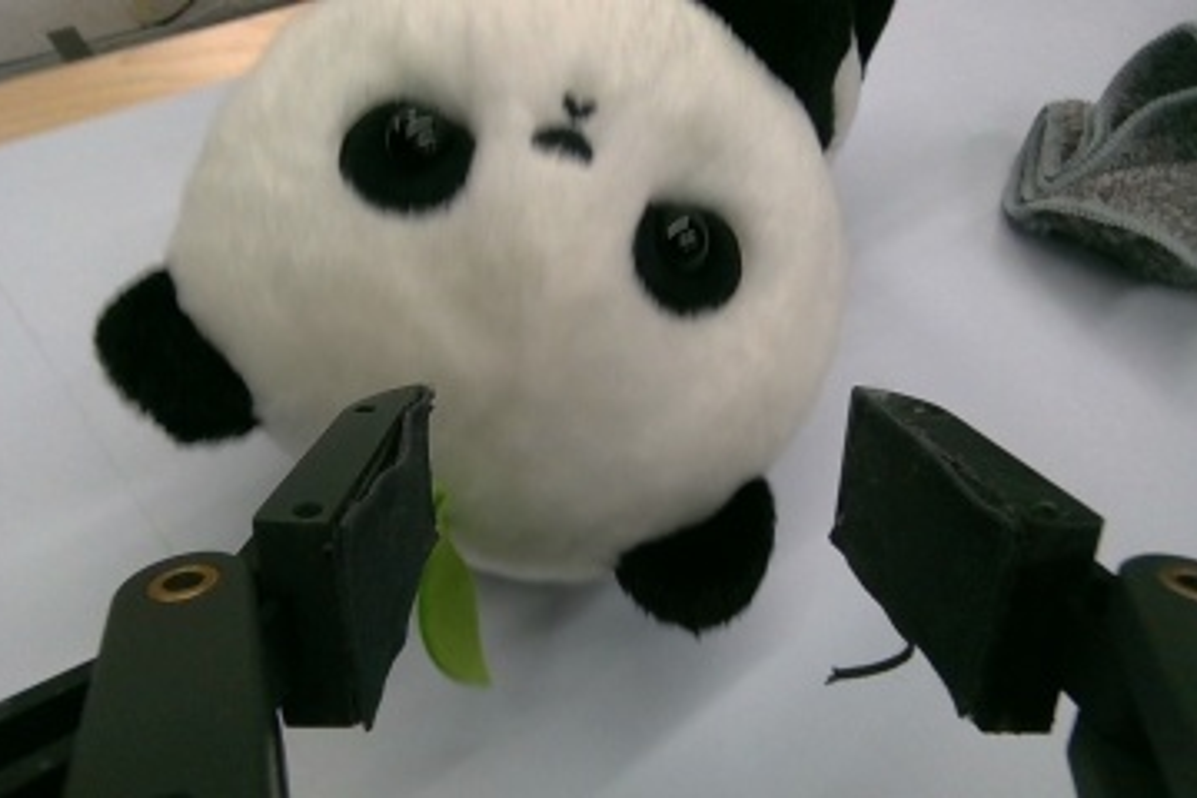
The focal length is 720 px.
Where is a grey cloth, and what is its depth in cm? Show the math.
Pixel: (1168, 161)
Edges: (1140, 48), (1140, 277)
Span in pixels = 277 - 48 = 229 px
Actual span ~ 7.5 cm
Distance from the camera = focal length * actual span / span in pixels = 720 * 7.5 / 229 = 23.6 cm
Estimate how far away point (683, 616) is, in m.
0.138
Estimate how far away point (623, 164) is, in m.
0.123
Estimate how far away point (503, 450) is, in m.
0.132
